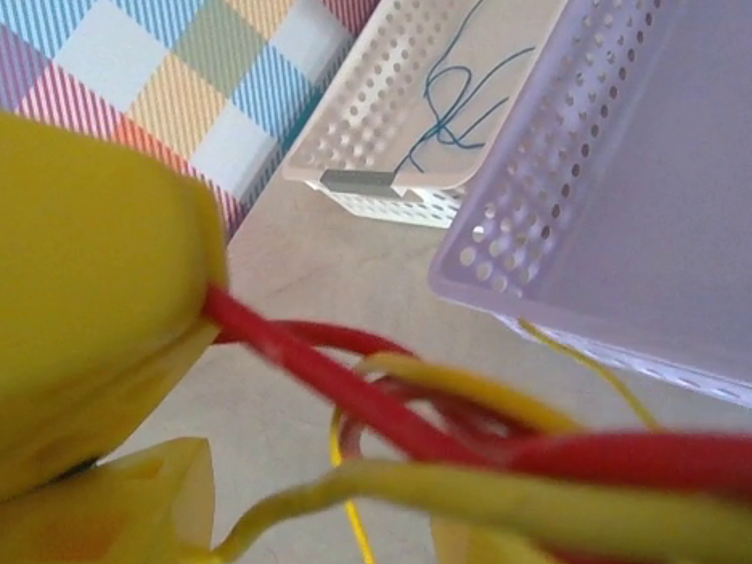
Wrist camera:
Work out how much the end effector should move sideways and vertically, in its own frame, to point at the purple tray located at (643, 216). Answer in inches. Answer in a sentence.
Move the gripper 7.2 inches right and 2.9 inches down.
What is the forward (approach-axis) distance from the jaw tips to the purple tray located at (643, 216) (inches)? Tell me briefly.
Approx. 9.8 inches.
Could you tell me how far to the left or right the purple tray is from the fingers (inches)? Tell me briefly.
Just about 7.2 inches right.
